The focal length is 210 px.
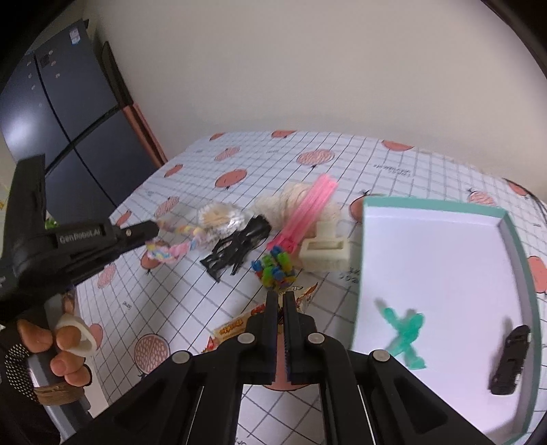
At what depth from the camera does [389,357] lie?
61 millimetres

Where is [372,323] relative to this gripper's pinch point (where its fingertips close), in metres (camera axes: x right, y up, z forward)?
(0.089, -0.040, 0.042)

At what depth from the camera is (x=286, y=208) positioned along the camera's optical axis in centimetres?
24.2

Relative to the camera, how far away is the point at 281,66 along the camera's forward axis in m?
0.417

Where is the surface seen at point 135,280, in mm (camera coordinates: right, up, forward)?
(-249, -68, 306)

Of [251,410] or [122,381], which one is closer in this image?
[251,410]

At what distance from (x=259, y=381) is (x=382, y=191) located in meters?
0.294

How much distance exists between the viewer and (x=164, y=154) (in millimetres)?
1360

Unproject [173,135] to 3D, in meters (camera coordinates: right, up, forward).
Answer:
(-0.637, 0.652, 1.066)

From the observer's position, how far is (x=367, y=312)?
18.0 cm

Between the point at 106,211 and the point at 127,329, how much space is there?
1.290m

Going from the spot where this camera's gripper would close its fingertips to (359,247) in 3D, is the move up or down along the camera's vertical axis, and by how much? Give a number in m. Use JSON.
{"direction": "up", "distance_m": 0.030}

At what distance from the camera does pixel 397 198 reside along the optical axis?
0.222 m

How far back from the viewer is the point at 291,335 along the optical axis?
82 mm

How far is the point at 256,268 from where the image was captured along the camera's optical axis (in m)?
0.206

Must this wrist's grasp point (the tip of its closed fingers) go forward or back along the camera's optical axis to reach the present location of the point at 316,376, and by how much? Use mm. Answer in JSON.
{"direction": "back", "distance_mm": 63}

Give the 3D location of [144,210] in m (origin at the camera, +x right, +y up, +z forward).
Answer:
(-0.346, 0.083, 0.469)

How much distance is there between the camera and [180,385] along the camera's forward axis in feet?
0.165

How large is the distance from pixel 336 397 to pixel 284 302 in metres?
0.066

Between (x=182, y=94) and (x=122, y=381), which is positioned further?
(x=182, y=94)

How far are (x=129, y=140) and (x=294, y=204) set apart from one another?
1496 millimetres

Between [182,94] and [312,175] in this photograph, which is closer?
[312,175]

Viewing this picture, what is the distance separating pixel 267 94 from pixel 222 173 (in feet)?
1.008

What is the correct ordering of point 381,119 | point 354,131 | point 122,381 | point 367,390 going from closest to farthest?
point 367,390 → point 122,381 → point 381,119 → point 354,131

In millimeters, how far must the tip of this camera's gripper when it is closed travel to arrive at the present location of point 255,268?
81

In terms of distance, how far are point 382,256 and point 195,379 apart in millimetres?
214

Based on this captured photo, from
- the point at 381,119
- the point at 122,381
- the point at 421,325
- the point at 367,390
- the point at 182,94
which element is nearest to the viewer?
the point at 367,390
